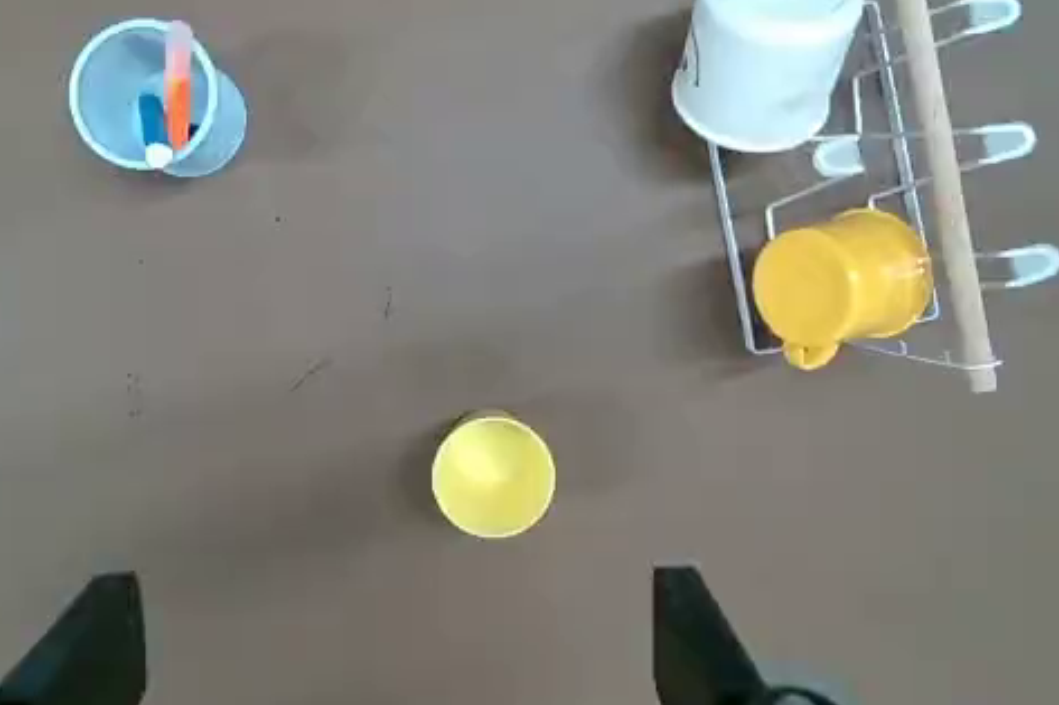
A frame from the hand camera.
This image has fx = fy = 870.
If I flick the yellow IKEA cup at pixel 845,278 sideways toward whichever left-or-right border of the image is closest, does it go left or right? right
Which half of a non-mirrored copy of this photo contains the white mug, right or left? right
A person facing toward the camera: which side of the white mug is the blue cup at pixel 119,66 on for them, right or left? right
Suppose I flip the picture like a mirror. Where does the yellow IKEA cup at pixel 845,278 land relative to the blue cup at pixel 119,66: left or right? left
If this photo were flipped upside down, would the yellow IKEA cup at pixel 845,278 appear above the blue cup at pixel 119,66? yes
